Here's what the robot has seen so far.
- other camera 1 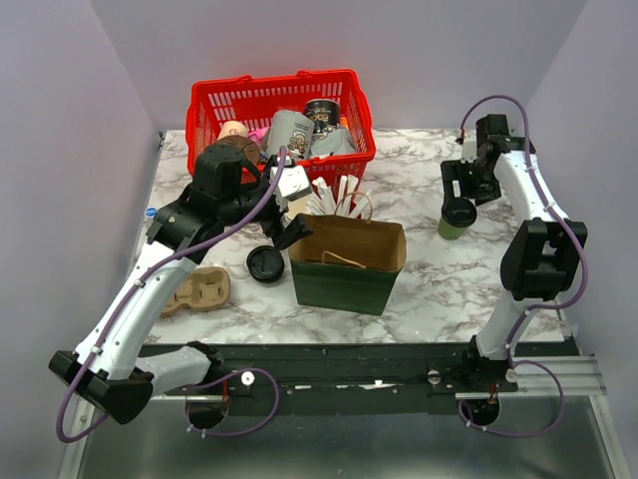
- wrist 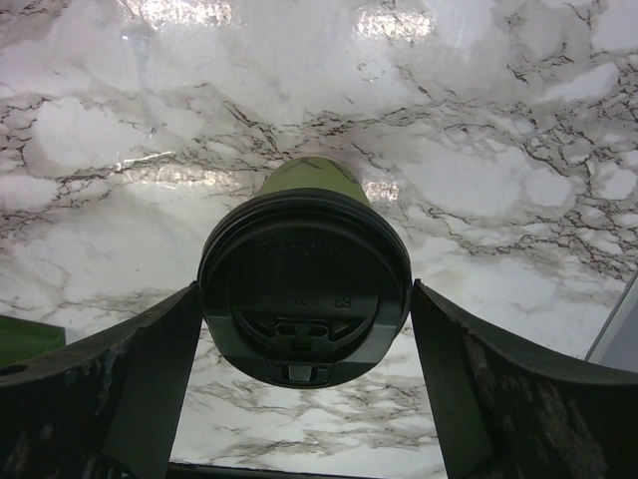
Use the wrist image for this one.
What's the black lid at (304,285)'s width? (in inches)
3.4
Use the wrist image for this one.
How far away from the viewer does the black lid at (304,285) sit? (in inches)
5.9
